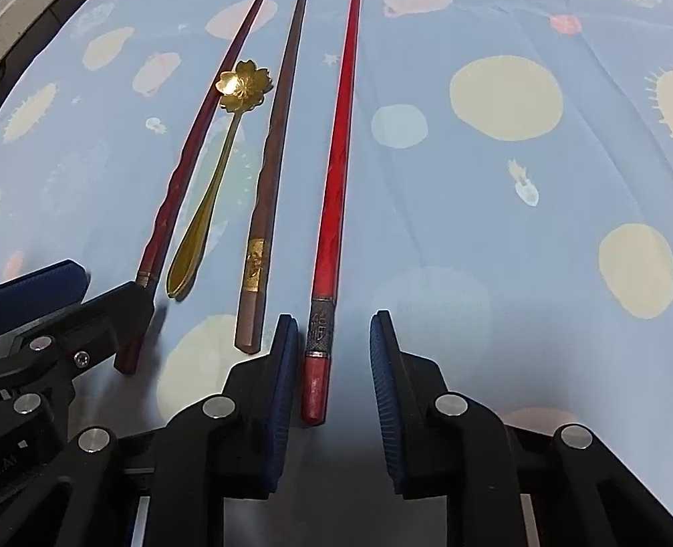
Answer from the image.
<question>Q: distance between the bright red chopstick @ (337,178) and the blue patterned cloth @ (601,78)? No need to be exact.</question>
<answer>approximately 0.13 m</answer>
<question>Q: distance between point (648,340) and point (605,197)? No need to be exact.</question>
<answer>approximately 0.06 m</answer>
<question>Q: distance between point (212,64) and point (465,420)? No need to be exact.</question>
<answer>approximately 0.21 m</answer>
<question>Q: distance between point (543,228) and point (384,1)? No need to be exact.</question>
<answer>approximately 0.16 m</answer>
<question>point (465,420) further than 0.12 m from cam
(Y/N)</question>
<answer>N</answer>
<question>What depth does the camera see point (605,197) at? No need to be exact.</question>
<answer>approximately 0.13 m</answer>
